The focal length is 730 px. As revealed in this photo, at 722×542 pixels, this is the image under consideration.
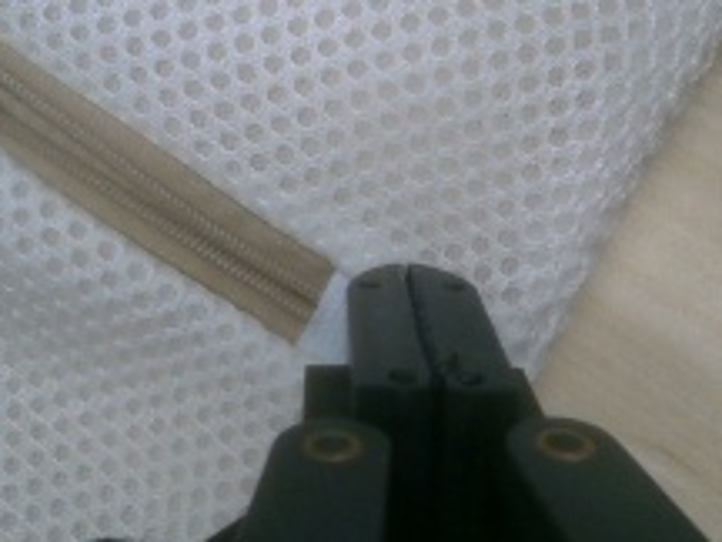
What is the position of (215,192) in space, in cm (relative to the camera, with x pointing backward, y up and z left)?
(-10.7, 1.2, 2.1)

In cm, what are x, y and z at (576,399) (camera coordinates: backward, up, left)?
(-11.1, -2.0, -3.3)

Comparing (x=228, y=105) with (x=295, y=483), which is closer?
(x=295, y=483)

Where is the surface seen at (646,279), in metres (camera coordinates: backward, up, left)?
(-0.113, -0.001, -0.044)

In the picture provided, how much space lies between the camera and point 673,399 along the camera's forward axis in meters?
0.109

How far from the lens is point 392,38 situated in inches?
4.72

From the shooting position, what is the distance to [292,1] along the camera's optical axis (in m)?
0.123

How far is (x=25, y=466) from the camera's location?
11.5 cm

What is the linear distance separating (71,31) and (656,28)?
9.8 centimetres

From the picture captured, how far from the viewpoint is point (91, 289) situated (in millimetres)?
100

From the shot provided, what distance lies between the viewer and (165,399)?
97 mm

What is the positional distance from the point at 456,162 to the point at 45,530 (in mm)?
78

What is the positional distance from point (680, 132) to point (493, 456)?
0.070 metres

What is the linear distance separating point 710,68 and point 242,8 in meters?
0.077

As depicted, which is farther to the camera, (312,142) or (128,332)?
(312,142)

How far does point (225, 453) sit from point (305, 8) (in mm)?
74

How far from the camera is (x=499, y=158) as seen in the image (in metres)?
0.106

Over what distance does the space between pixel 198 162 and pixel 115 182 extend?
0.015 meters

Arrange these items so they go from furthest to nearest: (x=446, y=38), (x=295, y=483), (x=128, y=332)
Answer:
(x=446, y=38) → (x=128, y=332) → (x=295, y=483)

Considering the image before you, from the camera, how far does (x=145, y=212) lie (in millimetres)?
116

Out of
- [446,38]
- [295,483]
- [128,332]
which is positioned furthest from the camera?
[446,38]

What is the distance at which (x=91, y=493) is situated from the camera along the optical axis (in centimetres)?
9.7

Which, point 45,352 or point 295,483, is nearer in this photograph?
point 295,483
